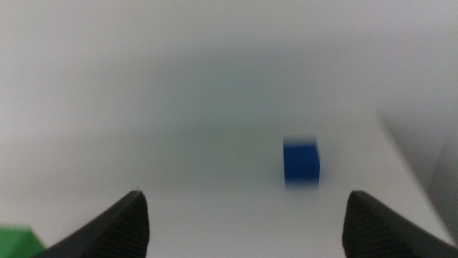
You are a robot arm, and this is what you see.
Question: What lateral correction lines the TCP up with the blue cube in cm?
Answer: 9.3 centimetres right

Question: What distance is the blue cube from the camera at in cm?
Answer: 45.1 centimetres

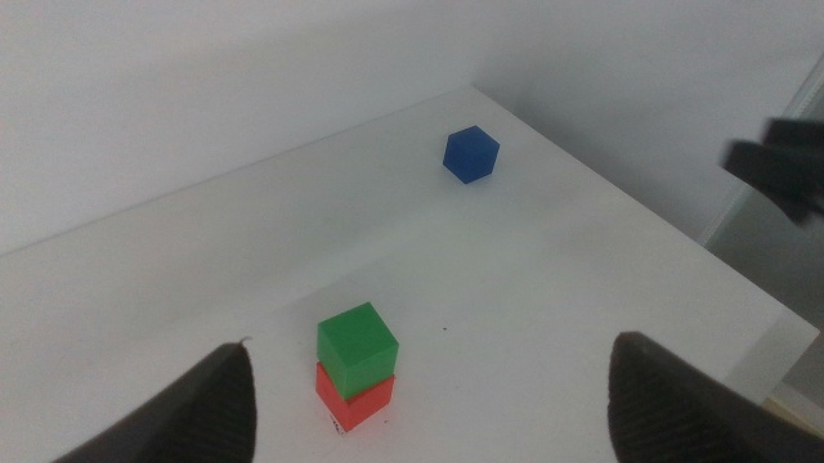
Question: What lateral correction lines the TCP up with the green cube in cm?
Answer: 4.8 centimetres left

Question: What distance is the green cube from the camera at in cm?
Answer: 47.0 centimetres

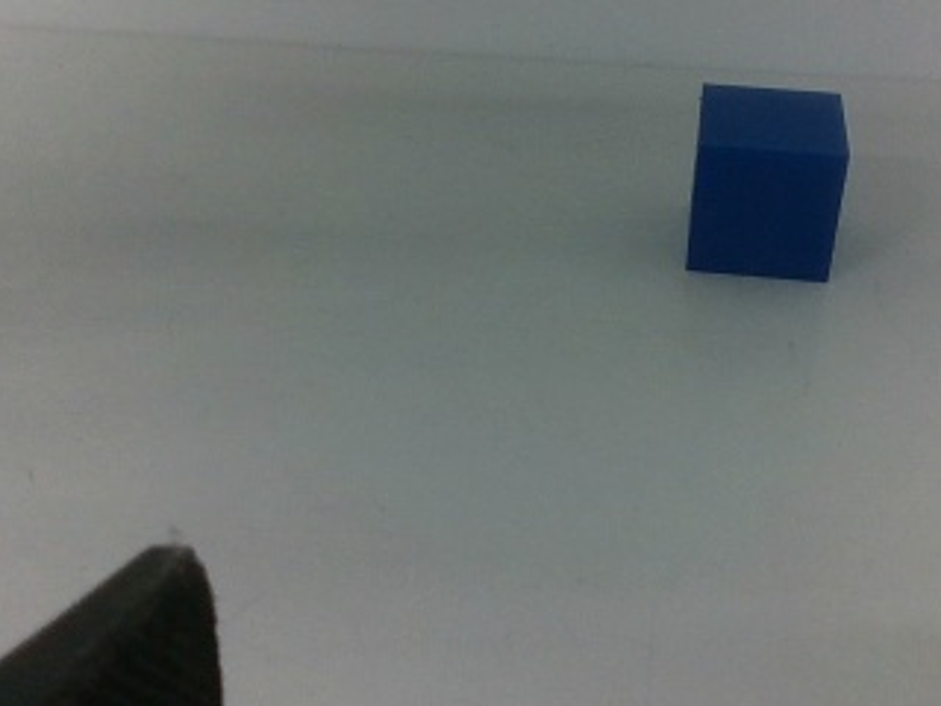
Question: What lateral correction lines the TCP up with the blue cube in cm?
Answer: 6.6 centimetres right

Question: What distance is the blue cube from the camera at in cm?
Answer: 44.9 centimetres

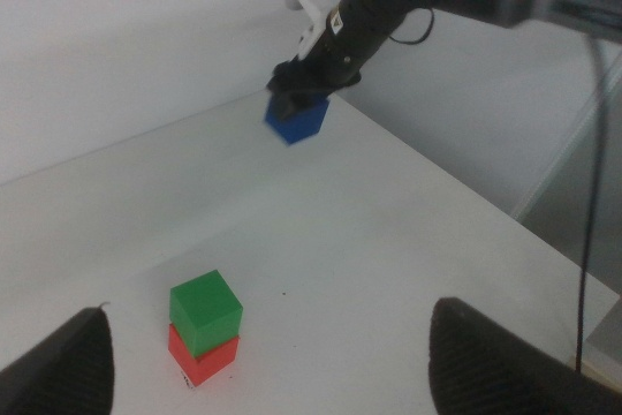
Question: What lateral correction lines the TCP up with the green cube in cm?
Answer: 4.6 centimetres left

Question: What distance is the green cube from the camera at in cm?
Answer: 46.3 centimetres

